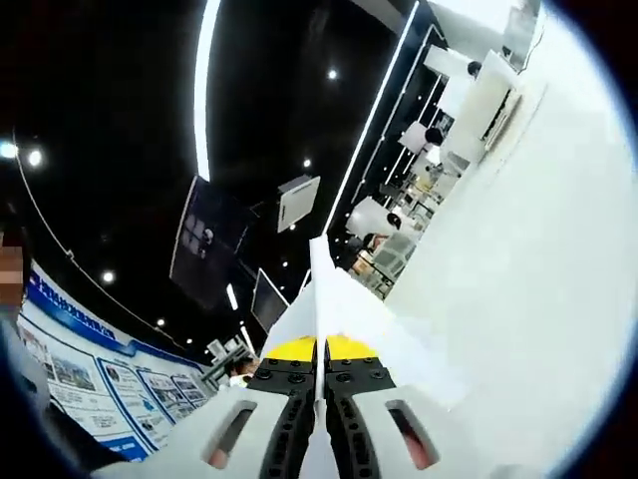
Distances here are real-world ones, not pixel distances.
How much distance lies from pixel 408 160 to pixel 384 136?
158.9 centimetres

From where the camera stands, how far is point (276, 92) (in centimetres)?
213.0

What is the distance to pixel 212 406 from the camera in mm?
45

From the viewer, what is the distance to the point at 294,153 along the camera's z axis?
3.168 m

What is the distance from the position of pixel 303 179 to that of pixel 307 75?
1.786m

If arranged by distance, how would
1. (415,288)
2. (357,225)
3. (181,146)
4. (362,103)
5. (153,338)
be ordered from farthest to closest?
(357,225)
(362,103)
(153,338)
(181,146)
(415,288)

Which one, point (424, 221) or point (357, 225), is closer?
point (424, 221)

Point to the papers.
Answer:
[334,299]

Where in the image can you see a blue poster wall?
(90, 384)

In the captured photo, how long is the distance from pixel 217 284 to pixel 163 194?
5.982 feet

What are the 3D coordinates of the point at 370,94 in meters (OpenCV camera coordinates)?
(1.006, -2.965, 3.352)

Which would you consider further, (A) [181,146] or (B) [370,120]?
(B) [370,120]

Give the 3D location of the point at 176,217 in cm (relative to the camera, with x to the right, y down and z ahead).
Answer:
(-180.2, -32.0, 218.8)

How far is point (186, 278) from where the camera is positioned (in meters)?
0.884

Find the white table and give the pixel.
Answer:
(518,279)

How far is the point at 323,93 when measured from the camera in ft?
8.669

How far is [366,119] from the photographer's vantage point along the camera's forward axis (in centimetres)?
378.6

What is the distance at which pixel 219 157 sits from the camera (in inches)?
87.05

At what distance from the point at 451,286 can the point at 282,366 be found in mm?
250

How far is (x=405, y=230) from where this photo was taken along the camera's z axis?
3022mm
